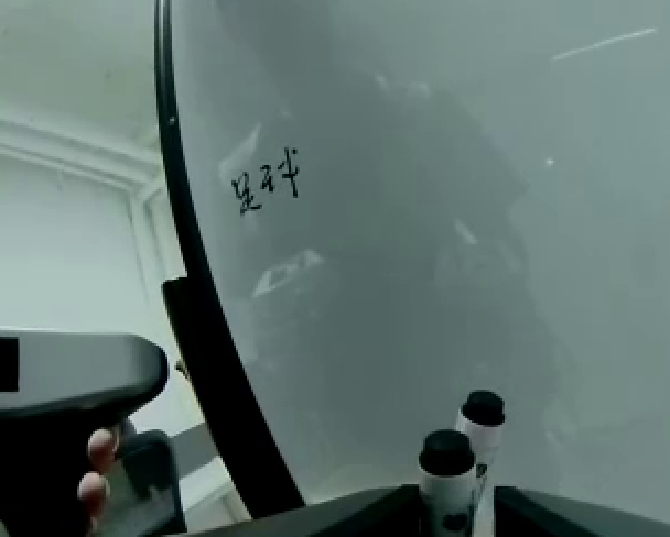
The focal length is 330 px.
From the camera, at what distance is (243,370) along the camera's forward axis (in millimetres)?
206

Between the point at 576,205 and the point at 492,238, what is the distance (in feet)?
0.147

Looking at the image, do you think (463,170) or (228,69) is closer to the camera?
(463,170)

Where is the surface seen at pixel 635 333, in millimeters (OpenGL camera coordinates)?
(141, -26, -113)

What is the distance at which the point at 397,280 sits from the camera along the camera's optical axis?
0.548ft

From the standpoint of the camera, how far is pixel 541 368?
13.2 cm

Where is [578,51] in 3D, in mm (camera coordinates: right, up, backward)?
(115, 124, -134)

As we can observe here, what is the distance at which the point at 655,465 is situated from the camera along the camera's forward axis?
0.318 ft

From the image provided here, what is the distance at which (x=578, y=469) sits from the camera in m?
0.117

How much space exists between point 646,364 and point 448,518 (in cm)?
12.7

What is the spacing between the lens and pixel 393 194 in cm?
17.2

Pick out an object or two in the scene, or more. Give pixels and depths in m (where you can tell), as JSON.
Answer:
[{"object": "glass whiteboard", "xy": [629, 174]}, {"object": "whiteboard marker", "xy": [448, 535], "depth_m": 0.075}]

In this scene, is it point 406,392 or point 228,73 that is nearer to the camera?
point 406,392

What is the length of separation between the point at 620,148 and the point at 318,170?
158mm

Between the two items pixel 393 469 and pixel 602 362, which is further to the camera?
pixel 393 469

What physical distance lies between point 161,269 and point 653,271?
9.823 feet

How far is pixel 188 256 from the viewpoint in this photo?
0.227 m

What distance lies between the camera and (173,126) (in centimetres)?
24.7
